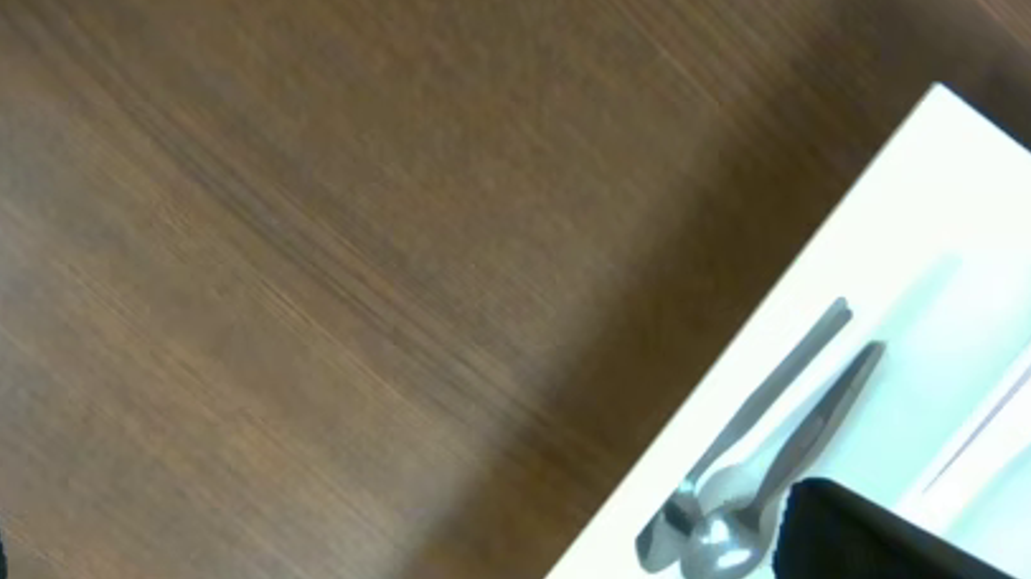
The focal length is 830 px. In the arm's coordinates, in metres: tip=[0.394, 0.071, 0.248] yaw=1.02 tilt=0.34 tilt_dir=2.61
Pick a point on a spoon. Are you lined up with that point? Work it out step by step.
Spoon: pixel (730, 542)
Going straight down, the gripper lands at: (399, 246)
Error right in the picture: about 0.145 m
Error up in the picture: about -0.126 m
Picture right, in the arm's axes = (cos(yaw), sin(yaw)) = (cos(1.02), sin(1.02)) = (0.523, 0.852)
Picture up, in the arm's axes = (-sin(yaw), cos(yaw)) = (-0.852, 0.523)
Move = error right * picture right + error up * picture up = 0.145 * (0.523, 0.852) + (-0.126) * (-0.852, 0.523) = (0.183, 0.058) m
Target = tip + move = (0.394, 0.071) + (0.183, 0.058) = (0.577, 0.129) m
Distance to move = sqrt(0.183^2 + 0.058^2) = 0.192 m
Lined up (within 0.02 m)? 0.192 >= 0.02, so no
